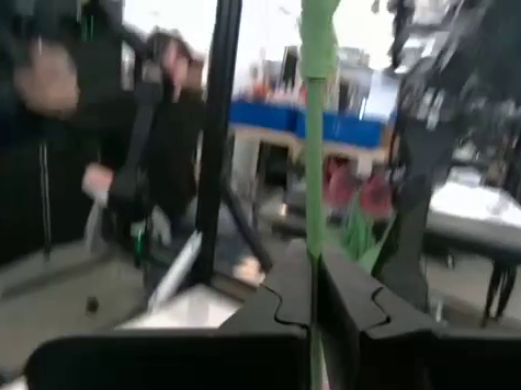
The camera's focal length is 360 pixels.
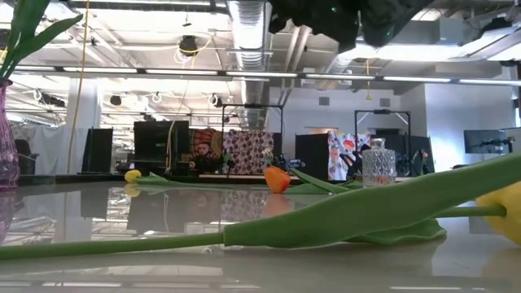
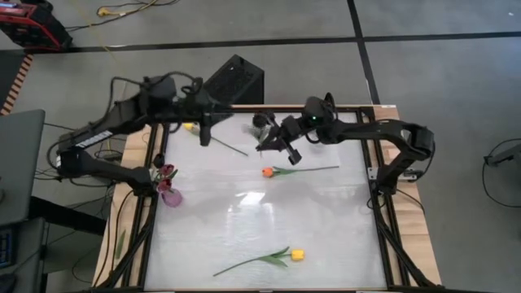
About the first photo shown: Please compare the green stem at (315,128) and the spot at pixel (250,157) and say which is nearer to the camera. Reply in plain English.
The green stem at (315,128) sits closer.
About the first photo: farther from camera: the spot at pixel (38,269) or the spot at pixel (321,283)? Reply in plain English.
That would be the spot at pixel (38,269).
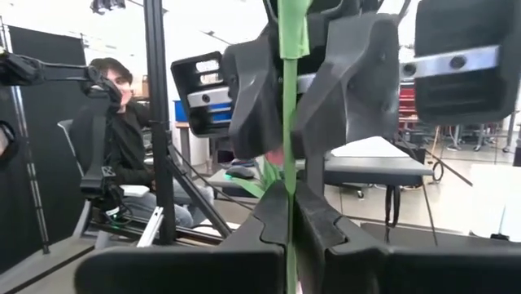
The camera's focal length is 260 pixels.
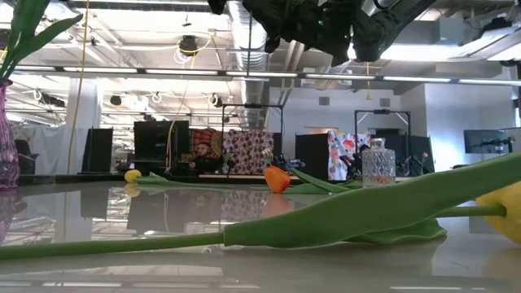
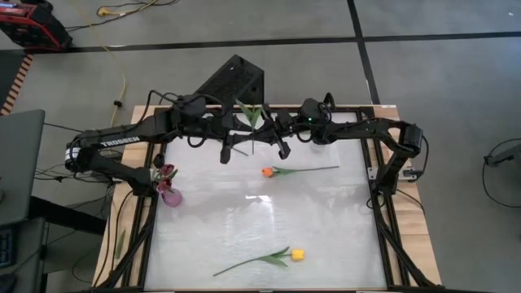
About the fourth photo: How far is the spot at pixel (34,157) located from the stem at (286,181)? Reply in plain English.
Estimated: 269 cm.
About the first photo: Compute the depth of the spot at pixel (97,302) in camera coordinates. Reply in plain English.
206 cm from the camera.
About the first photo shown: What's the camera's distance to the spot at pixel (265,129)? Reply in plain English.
Approximately 233 cm.
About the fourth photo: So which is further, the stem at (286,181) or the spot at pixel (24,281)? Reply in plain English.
The more distant is the spot at pixel (24,281).
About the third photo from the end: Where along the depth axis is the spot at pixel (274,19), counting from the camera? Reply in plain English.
14 cm, roughly.
